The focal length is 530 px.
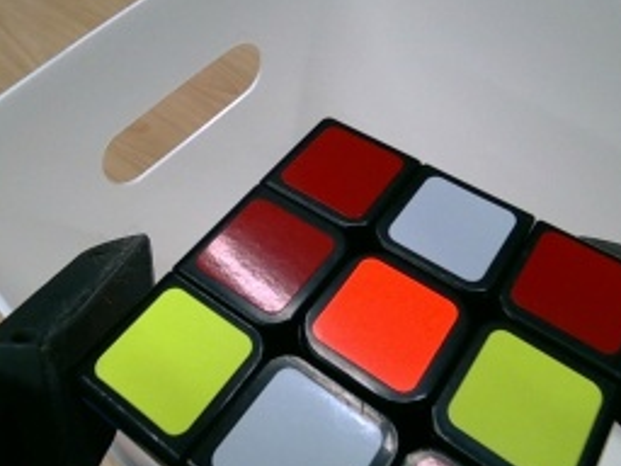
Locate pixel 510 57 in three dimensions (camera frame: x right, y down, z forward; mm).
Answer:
(75, -66, 198)

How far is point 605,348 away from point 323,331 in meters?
0.037

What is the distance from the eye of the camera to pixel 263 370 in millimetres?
67

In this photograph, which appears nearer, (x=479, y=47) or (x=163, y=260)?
(x=479, y=47)

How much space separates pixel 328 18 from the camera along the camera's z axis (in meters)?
0.237

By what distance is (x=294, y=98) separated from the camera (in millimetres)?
263

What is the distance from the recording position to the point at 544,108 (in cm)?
20.2

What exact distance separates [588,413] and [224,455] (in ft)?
0.146

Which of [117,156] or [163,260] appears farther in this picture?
[117,156]

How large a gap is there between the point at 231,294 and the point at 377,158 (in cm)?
3.2

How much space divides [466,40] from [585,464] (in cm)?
18.2

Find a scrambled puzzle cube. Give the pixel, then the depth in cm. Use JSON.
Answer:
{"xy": [386, 331], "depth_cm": 6.9}

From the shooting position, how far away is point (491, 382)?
65 mm

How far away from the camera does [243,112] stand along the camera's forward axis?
243 mm

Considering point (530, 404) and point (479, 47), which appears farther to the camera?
point (479, 47)

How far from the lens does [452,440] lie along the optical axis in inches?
2.41

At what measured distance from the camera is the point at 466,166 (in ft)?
0.828

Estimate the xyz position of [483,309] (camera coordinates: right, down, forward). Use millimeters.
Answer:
(24, 11, 74)
